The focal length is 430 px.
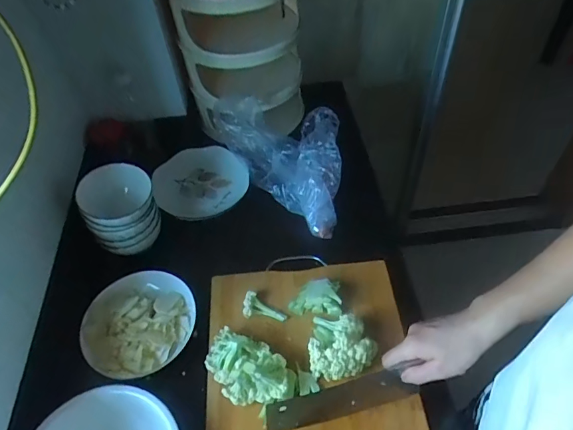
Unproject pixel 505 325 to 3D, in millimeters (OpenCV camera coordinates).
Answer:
(227, 115, 450)

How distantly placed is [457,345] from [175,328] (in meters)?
0.40

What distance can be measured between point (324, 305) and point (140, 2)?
1.847 feet

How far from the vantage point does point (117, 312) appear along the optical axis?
67.3 cm

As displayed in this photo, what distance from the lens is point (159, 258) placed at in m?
0.97

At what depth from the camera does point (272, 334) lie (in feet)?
2.13

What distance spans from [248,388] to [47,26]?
0.63m

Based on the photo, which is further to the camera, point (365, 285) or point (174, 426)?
point (365, 285)

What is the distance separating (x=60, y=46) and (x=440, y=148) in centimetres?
73.0

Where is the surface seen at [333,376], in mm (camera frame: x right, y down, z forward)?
(62, 212, 571)

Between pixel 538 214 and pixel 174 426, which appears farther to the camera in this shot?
pixel 538 214

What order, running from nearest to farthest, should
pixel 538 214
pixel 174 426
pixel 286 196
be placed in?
1. pixel 174 426
2. pixel 286 196
3. pixel 538 214

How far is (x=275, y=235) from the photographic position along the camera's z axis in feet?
3.05

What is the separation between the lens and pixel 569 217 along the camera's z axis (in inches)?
55.11

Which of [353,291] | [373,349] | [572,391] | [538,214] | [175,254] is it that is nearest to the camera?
[572,391]

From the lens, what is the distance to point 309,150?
31.19 inches

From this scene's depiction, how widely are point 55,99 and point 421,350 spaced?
69.8cm

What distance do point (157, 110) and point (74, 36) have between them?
18.9 centimetres

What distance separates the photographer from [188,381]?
634 millimetres

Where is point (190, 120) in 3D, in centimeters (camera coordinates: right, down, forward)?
(-19.8, -19.4, 89.7)

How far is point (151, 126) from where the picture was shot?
2.810ft

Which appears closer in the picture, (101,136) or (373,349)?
(373,349)

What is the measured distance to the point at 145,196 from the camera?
71.2 cm
